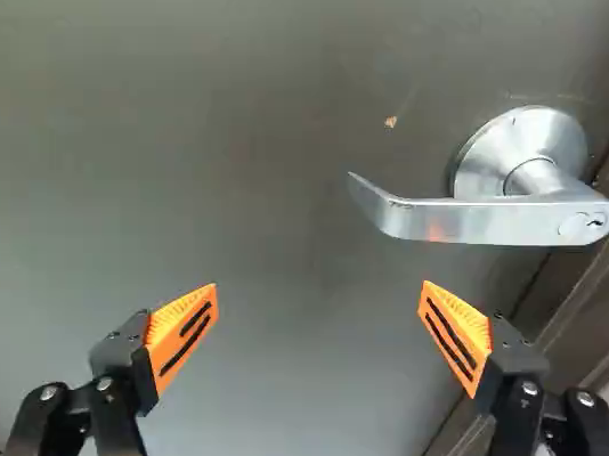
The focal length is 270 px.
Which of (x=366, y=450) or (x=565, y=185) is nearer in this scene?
(x=565, y=185)

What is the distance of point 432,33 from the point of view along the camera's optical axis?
15.5 cm

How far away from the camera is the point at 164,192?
0.701 feet

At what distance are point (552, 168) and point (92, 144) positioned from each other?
0.313 metres

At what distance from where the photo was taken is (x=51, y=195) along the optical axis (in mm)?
220

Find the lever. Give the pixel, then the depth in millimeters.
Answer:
[486,221], 139 millimeters

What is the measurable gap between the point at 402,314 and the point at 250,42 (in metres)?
0.262

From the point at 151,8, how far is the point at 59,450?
215mm

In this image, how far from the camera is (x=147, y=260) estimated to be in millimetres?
249

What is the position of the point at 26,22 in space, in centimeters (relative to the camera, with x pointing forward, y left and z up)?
(16.1, 16.8, 12.5)

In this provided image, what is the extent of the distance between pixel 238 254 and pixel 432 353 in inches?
9.68

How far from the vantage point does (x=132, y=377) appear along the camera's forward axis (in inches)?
4.36

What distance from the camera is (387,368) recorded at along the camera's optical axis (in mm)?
321

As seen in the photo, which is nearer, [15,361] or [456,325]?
[456,325]

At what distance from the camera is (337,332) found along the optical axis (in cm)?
28.9

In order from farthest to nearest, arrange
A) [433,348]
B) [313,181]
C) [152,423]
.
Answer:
[152,423] > [433,348] > [313,181]

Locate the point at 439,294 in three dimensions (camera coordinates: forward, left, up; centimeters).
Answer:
(15.7, -8.0, -3.9)

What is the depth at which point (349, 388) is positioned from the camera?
34.3 cm
